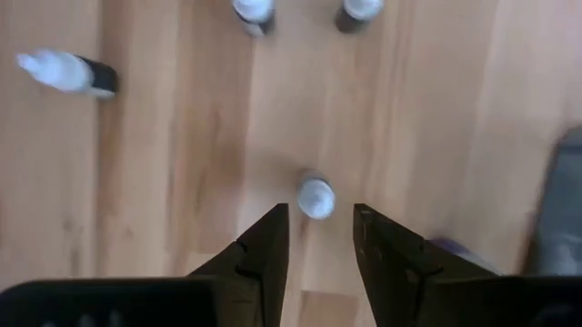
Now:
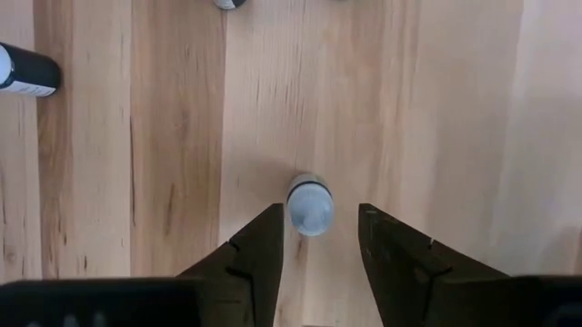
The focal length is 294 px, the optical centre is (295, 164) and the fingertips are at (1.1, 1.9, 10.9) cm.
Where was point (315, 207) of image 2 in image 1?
[319, 197]
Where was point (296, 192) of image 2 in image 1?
[304, 185]
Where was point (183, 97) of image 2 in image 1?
[216, 103]
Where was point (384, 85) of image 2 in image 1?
[377, 104]
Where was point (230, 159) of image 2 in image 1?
[252, 154]
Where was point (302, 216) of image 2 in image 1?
[308, 204]
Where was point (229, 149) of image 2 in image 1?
[251, 146]
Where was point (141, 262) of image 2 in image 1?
[175, 235]
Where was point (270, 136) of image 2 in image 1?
[284, 138]
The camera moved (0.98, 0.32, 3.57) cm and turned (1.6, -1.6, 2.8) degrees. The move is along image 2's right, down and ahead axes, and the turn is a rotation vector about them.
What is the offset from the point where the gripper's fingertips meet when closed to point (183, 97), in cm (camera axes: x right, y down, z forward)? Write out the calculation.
Same point in image 1: (216, 103)
Lens distortion: small
With the camera's turn undone = (216, 103) rotated by (-1.6, 1.6, -2.8) degrees = (222, 116)
Disparity in x = 222 - 183 = 39 px
Pixels from centre = 222 - 295 = -73 px
Depth = (focal length * move right - pixels from centre * move ahead) / disparity = (294 * 0.98 - (-73) * 3.57) / 39 = (288.12 - (-260.61)) / 39 = 548.73 / 39 = 14.1 cm
Right of the camera = (x - centre x) * depth / focal length = (183 - 295) * 14.1 / 294 = -5.4 cm
Down from the camera = (y - centre y) * depth / focal length = (97 - 164) * 14.1 / 294 = -3.2 cm
Offset = (right, down, depth) - fingertips = (-5.4, -3.2, 14.1) - (1.1, 1.9, 10.9) = (-6.5, -5.1, 3.2) cm
Would closing now pinch that exact spot? no
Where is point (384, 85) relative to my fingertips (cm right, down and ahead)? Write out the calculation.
Same point in image 1: (377, 104)
Lens distortion: small
With the camera's turn undone = (377, 104) rotated by (-1.6, 1.6, -2.8) degrees = (383, 108)
Disparity in y = 108 - 85 = 23 px
Pixels from centre = 108 - 164 = -56 px
Depth = (focal length * move down - pixels from centre * move ahead) / disparity = (294 * 0.32 - (-56) * 3.57) / 23 = (94.08 - (-199.92)) / 23 = 294 / 23 = 12.8 cm
Right of the camera = (x - centre x) * depth / focal length = (384 - 295) * 12.8 / 294 = 3.9 cm
Down from the camera = (y - centre y) * depth / focal length = (85 - 164) * 12.8 / 294 = -3.4 cm
Offset = (right, down, depth) - fingertips = (3.9, -3.4, 12.8) - (1.1, 1.9, 10.9) = (2.8, -5.3, 1.9) cm
Would closing now pinch that exact spot? no
